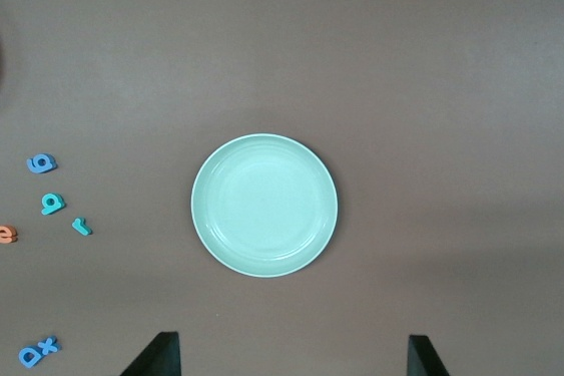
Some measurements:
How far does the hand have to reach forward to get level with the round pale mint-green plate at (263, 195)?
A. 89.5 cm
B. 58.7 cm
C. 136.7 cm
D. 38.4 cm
D

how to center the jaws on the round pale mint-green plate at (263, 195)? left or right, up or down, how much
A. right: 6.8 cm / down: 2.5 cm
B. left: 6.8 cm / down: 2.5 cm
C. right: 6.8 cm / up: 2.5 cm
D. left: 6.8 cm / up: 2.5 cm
D

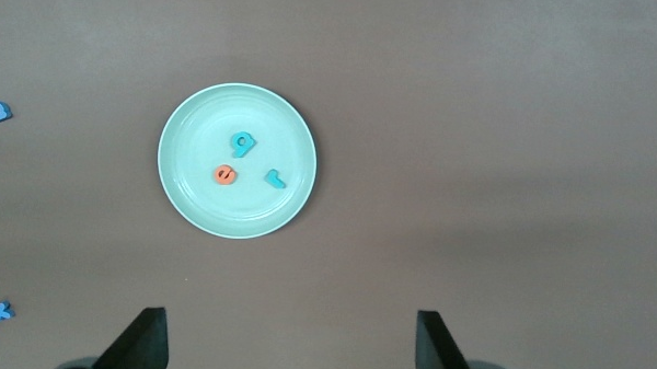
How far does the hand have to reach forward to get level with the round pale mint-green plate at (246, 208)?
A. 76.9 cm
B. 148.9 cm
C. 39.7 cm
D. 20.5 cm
C

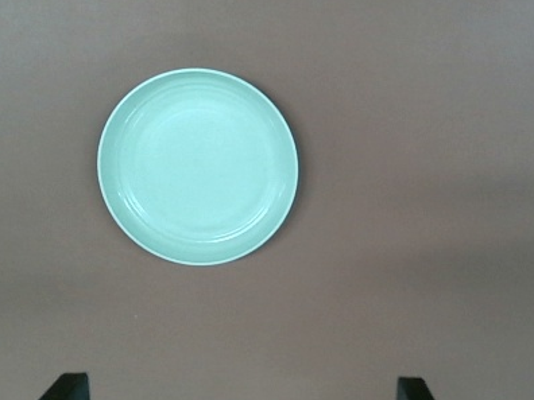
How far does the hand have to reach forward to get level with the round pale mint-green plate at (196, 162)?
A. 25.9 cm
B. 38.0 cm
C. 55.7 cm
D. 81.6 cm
B

